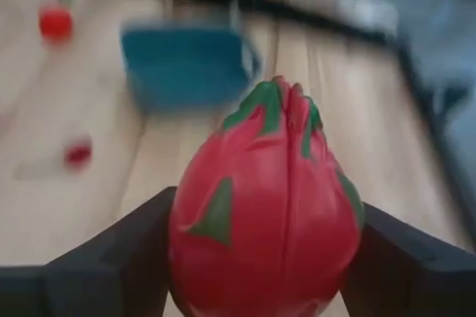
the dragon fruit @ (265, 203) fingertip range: 40 mm
